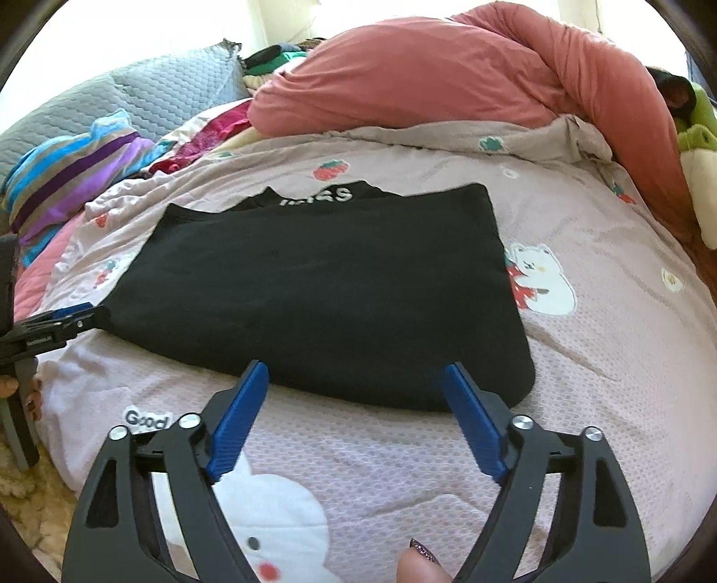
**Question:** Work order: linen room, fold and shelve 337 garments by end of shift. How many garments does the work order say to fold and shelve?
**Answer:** 337 garments

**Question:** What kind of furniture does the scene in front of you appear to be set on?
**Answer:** It appears to be set on a bed.

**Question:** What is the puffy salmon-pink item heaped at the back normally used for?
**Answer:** Keeping warm while sleeping

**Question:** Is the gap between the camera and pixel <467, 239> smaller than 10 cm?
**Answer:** no

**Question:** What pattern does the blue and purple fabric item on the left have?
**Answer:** It has stripes in several colours, including blue and purple.

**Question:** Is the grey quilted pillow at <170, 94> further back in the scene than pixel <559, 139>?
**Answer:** yes

